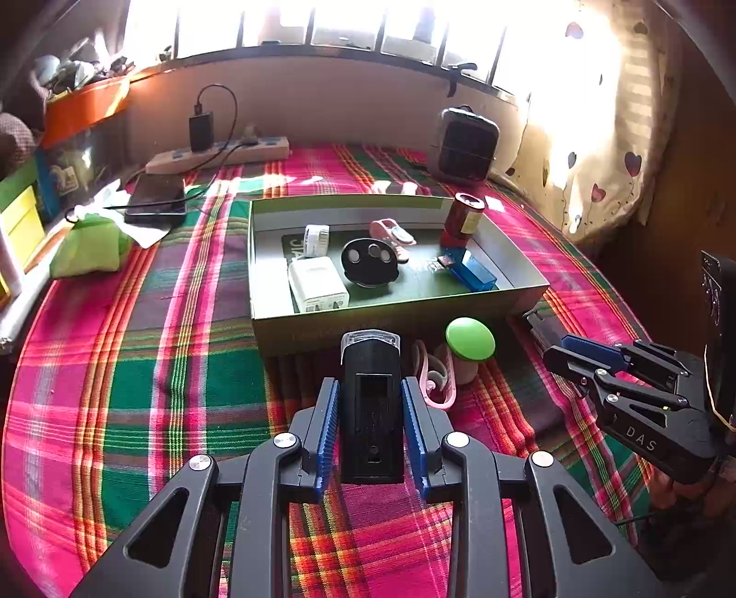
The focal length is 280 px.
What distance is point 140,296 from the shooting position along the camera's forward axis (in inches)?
7.04

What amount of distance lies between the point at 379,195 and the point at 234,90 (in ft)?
1.430

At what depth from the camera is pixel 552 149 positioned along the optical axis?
0.489 metres

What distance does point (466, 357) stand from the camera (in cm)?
15.6

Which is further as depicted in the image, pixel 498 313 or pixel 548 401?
pixel 498 313

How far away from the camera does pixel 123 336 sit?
15.2 centimetres

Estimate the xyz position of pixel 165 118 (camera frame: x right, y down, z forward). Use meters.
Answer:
(-0.414, -0.399, 0.367)

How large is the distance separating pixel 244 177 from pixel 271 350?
1.005 feet

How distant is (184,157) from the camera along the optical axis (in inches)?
13.51

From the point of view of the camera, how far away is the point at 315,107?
1.499 ft

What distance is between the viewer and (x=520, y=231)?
36.8 cm

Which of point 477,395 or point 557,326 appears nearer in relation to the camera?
point 477,395

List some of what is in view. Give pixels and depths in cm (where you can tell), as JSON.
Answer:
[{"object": "green pouch", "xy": [88, 246]}, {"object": "blue USB stick", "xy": [474, 272], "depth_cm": 23.7}, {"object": "white charger", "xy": [318, 285], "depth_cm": 18.4}, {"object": "phone", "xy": [157, 198], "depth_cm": 24.8}, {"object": "black lamp", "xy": [371, 414], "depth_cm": 10.5}, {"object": "power strip", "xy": [221, 154], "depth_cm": 36.4}]

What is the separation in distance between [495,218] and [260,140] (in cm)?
41.4

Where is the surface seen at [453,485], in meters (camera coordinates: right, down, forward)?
(0.023, 0.047, 0.064)

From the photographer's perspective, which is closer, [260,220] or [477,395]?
[477,395]

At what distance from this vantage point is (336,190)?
33.9cm

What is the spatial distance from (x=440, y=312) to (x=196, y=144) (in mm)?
470
